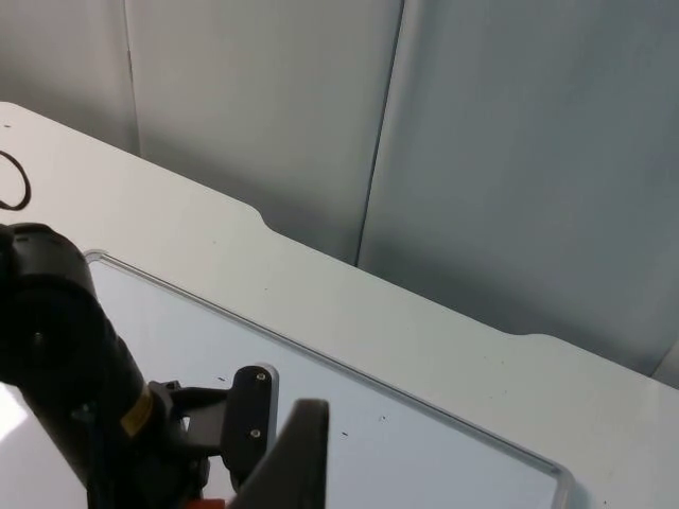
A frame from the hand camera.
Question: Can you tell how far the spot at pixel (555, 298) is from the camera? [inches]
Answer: Around 30.8 in

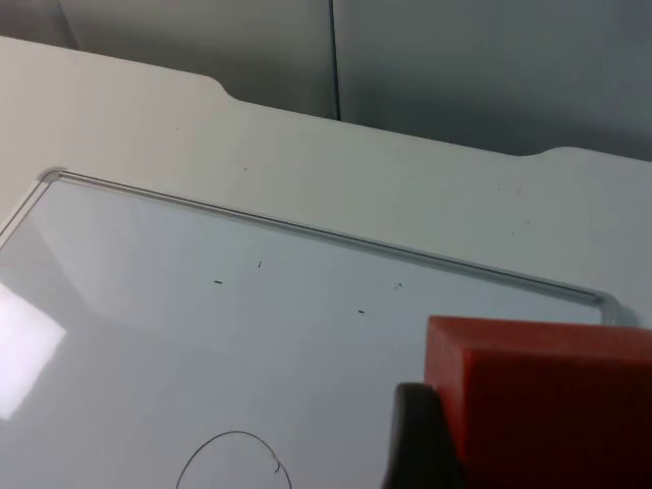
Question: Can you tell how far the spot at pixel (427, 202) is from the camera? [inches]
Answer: Around 25.0 in

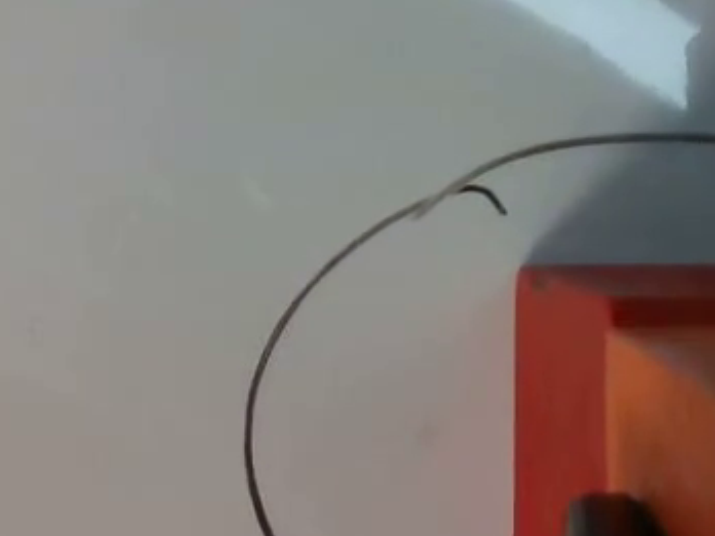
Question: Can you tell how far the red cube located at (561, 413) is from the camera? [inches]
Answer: Around 6.0 in

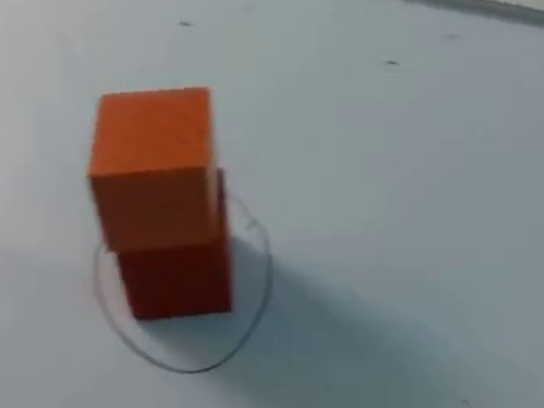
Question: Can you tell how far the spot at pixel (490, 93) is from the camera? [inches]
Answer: Around 22.5 in

